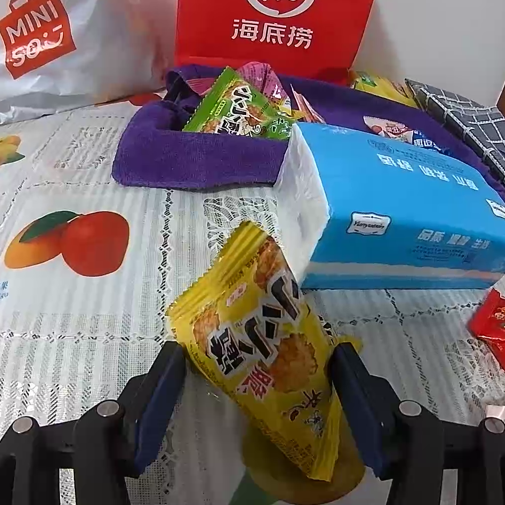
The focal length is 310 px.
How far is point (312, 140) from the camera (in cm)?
14.8
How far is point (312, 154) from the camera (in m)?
0.139
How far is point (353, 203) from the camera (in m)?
0.120
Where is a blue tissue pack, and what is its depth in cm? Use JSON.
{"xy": [371, 211], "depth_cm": 12.0}
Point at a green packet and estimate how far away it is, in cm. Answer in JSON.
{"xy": [233, 107], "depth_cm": 18.8}
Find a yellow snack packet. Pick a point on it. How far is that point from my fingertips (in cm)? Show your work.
Where the fingertips would meet: at (256, 350), depth ≈ 13.1 cm
Yellow snack packet: at (247, 325), depth ≈ 9.6 cm
Forward = object depth − fingertip depth = 9.6 − 13.1 = -3.5 cm
Right of the fingertips ≈ -0.3 cm
Down from the fingertips ≈ -1.7 cm
Straight-line distance = √(forward² + right² + down²) = √((-3.5)² + (-0.3)² + (-1.7)²) = 3.9 cm
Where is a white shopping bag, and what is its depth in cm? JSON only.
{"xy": [86, 32], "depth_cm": 20.6}
